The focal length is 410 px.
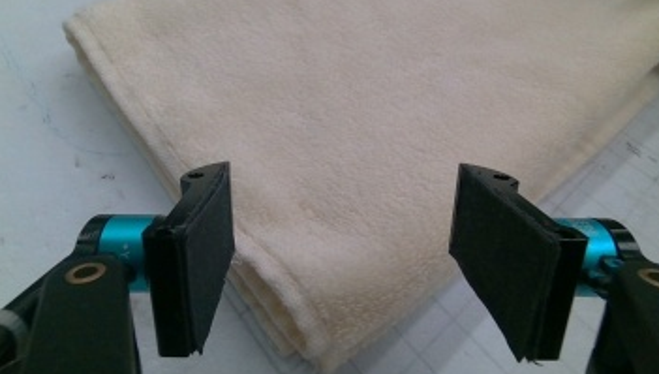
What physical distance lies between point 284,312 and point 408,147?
0.266ft

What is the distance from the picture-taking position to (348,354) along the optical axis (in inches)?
4.91

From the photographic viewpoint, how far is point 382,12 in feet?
0.702

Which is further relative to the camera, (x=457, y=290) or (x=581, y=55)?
(x=581, y=55)

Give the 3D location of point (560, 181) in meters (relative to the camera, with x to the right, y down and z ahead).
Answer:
(0.106, -0.003, 0.193)

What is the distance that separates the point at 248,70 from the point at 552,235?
0.137 meters

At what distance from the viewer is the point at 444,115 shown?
17.7 centimetres

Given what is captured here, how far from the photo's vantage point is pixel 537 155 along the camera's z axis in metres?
0.171

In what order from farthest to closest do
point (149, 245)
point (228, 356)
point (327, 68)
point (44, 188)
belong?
1. point (327, 68)
2. point (44, 188)
3. point (228, 356)
4. point (149, 245)

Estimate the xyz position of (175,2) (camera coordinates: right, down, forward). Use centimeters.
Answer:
(-7.2, -8.6, 18.3)

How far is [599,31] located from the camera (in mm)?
236

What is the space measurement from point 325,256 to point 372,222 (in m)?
0.023

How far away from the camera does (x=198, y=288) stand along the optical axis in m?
0.074

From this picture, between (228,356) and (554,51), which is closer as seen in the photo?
(228,356)

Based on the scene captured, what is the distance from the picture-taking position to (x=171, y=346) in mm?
71

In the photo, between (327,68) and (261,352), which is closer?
(261,352)

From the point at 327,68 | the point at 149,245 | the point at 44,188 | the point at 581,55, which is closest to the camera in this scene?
the point at 149,245

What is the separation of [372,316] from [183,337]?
0.217 ft

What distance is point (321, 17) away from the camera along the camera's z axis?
0.200 meters

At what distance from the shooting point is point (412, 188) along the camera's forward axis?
0.149 metres

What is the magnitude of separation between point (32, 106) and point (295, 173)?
12.6cm

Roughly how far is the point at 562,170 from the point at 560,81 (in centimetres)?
4.3

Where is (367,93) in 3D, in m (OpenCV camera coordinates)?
(0.016, -0.041, 0.179)
